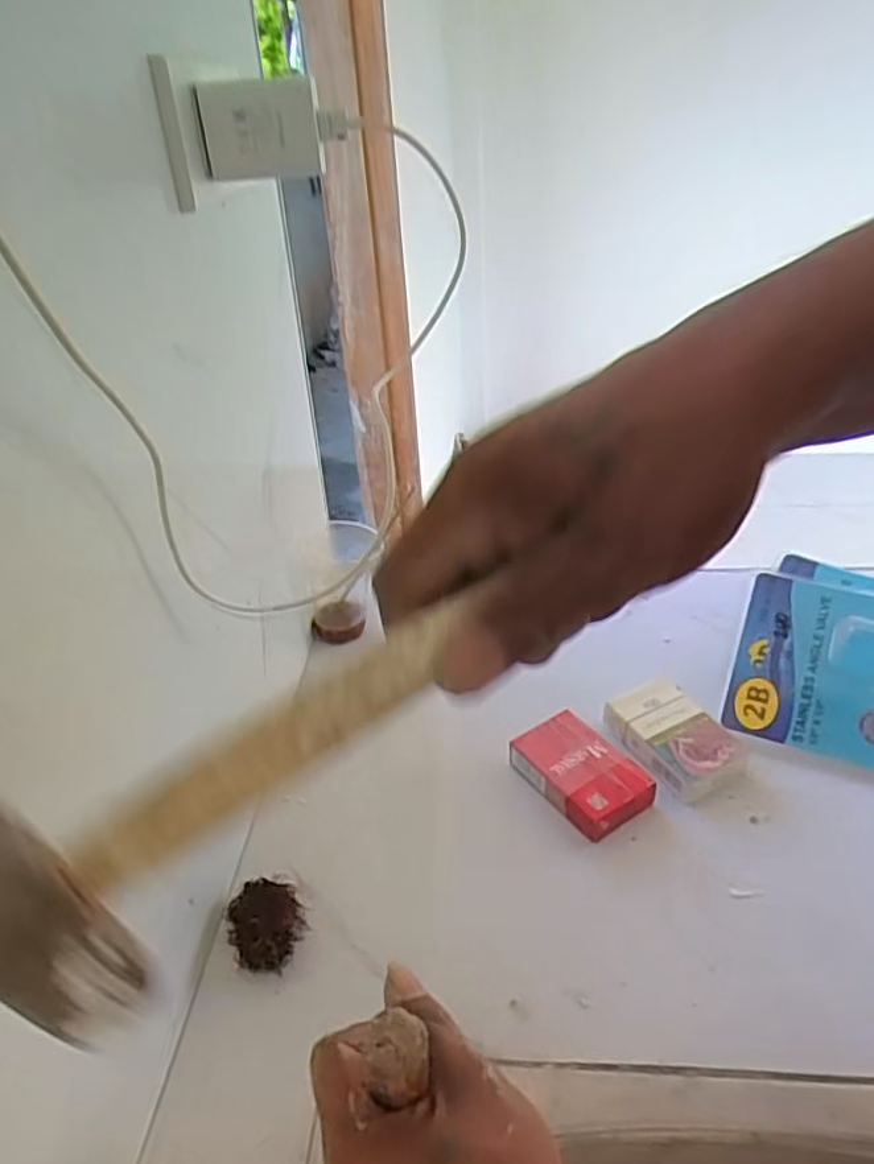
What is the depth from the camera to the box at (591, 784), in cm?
52.2
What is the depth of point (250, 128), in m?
0.389
